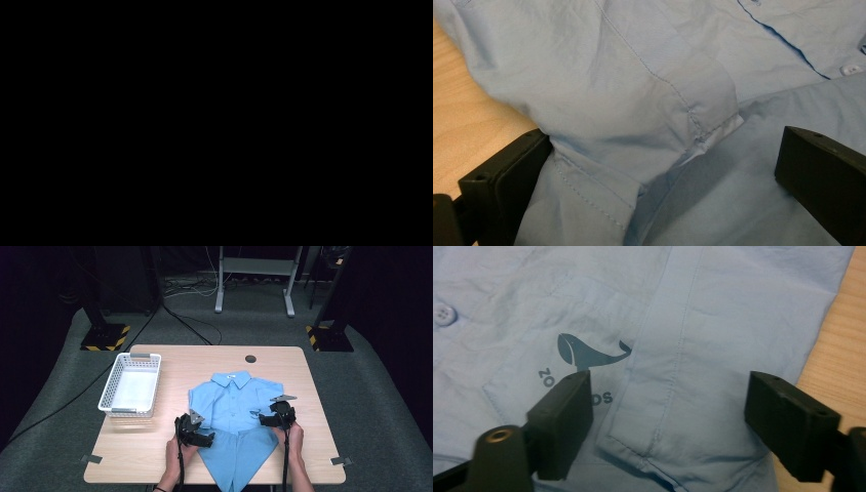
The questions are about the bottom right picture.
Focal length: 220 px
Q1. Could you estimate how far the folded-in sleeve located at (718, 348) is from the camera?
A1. Depth: 0.103 m.

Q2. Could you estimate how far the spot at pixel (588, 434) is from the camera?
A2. Depth: 0.090 m.

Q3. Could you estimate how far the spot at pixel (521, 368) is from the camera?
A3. Depth: 0.098 m.

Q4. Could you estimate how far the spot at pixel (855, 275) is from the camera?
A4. Depth: 0.149 m.

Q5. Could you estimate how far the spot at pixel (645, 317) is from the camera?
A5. Depth: 0.111 m.

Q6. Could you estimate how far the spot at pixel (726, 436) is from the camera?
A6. Depth: 0.089 m.

